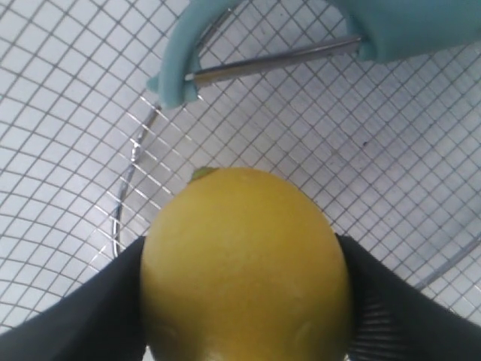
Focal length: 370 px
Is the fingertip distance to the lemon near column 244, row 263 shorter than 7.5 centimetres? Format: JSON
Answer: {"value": true}
